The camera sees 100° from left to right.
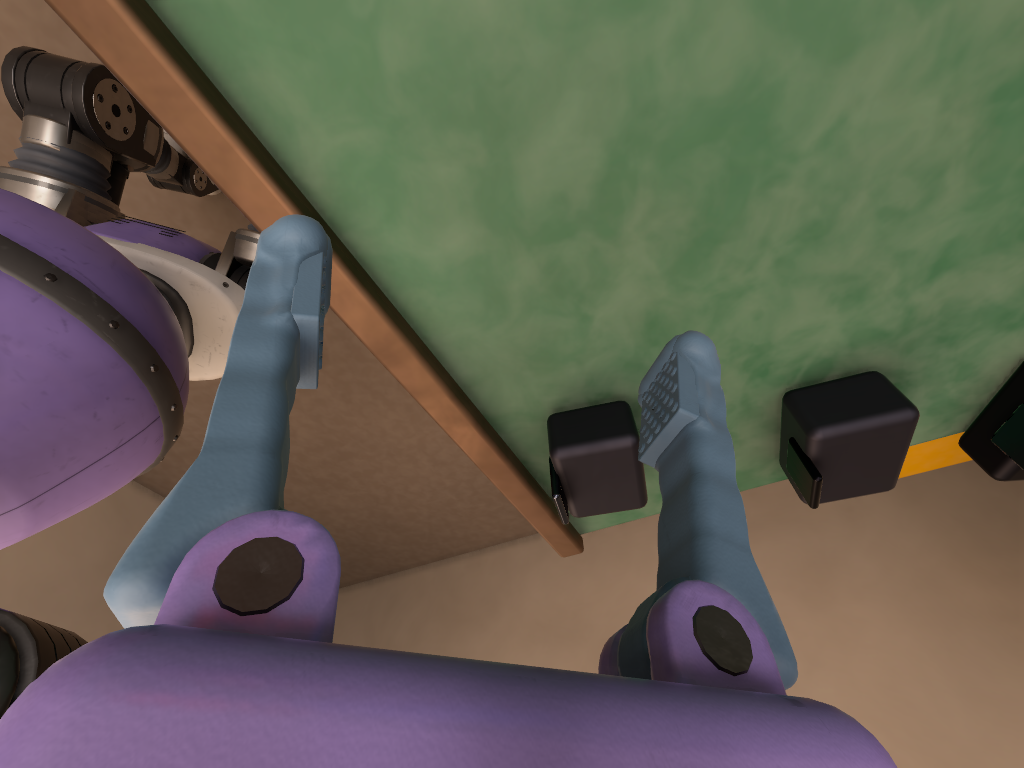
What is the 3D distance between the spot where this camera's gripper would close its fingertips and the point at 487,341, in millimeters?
238

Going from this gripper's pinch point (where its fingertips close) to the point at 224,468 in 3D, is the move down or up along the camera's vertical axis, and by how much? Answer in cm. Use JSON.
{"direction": "down", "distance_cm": 3.3}

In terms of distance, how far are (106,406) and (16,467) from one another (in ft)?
0.24

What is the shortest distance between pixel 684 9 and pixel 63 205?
889 millimetres

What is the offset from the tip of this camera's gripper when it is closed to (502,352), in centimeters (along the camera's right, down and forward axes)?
(-0.6, -0.7, 24.4)

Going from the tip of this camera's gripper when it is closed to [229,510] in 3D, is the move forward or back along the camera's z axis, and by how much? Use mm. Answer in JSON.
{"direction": "back", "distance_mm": 76}

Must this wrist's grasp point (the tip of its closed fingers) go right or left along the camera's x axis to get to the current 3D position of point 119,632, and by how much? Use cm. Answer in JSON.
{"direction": "left", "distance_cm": 3.2}

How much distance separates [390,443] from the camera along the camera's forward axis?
1730mm

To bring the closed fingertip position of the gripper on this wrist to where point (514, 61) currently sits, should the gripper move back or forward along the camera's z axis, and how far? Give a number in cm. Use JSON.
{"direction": "forward", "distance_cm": 11.0}

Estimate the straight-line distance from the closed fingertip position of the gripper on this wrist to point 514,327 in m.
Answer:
0.23

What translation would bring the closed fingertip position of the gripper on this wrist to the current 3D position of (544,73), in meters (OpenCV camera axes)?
(0.021, -0.157, 0.114)

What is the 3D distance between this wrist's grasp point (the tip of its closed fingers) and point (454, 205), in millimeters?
195

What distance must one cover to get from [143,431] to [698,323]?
548 mm

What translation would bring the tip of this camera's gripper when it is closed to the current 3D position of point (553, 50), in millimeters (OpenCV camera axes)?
(25, -165, 107)

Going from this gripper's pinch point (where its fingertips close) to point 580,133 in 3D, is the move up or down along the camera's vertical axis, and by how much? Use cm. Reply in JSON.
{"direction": "up", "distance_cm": 13.4}

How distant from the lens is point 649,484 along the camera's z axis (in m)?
0.50

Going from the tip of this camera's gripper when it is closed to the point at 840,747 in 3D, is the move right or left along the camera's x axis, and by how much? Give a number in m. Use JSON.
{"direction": "right", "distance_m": 0.037}

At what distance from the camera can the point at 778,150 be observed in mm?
274

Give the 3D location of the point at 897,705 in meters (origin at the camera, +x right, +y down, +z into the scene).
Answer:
(1.084, 0.904, 1.219)

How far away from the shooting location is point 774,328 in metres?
0.36
